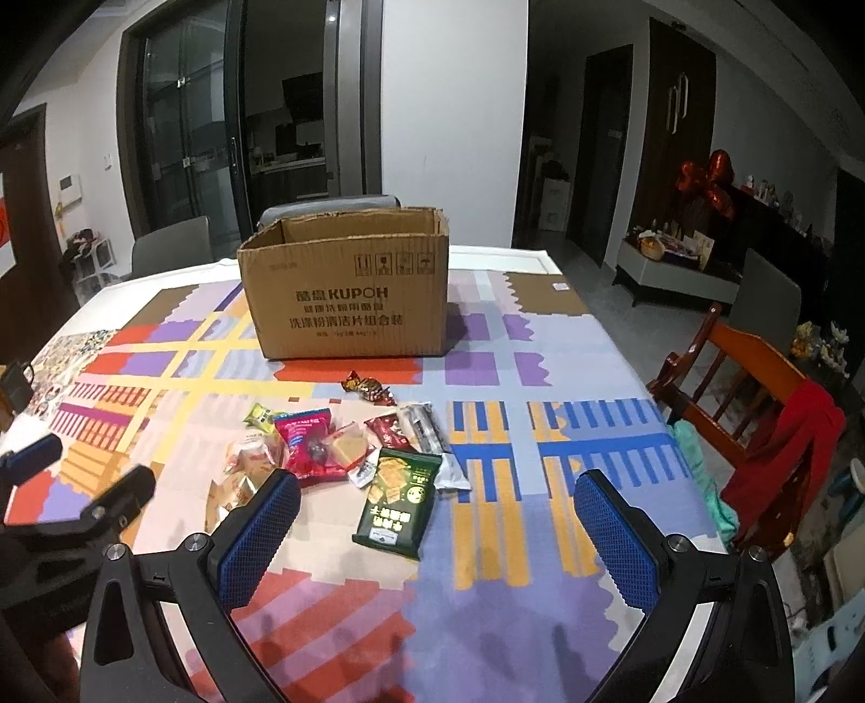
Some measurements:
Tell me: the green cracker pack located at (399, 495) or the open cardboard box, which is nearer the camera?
The green cracker pack.
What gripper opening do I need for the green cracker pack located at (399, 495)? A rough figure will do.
Around 53 mm.
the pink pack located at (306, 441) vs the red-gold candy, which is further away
The red-gold candy.
